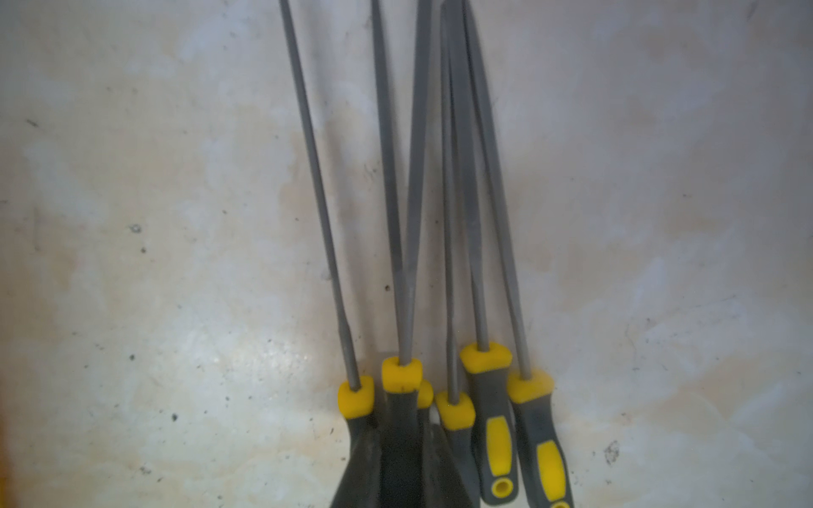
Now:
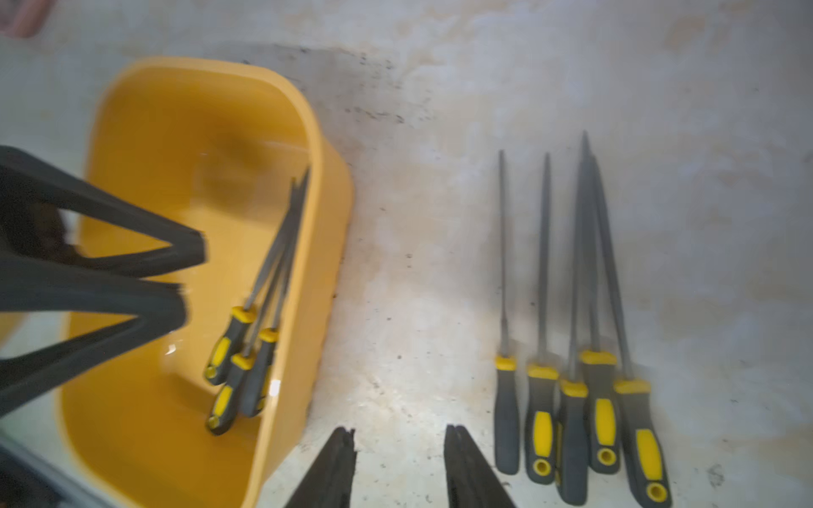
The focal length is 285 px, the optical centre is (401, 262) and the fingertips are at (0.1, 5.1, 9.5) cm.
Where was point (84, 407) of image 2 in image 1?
out of view
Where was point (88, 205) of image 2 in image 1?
out of view
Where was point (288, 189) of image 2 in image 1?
out of view
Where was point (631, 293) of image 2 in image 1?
[526, 249]
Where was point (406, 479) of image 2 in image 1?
out of view
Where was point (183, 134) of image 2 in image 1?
out of view
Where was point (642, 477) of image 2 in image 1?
[544, 499]
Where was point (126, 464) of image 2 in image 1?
out of view
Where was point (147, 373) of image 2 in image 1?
out of view
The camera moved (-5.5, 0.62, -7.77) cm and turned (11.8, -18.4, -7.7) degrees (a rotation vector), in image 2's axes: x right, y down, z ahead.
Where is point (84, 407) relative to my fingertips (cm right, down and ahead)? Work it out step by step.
In image 1: out of view, so can't triangulate
Estimated depth ~ 19.0 cm
Right of the camera ~ -21.2 cm
Down from the camera ~ 9.0 cm
From the fingertips = (right, down, depth) - fingertips = (-21.2, 9.0, 19.0) - (0.1, 5.1, 9.5) = (-21.3, 3.9, 9.5) cm
Between the fingers? no
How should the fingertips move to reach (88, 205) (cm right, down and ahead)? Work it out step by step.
In image 1: out of view, so can't triangulate
Estimated depth ~ 12.3 cm
Right of the camera ~ -13.5 cm
Down from the camera ~ -2.3 cm
From the fingertips = (right, down, depth) - fingertips = (-13.5, -2.3, 12.3) - (0.1, 5.1, 9.5) = (-13.6, -7.4, 2.8) cm
Between the fingers? no
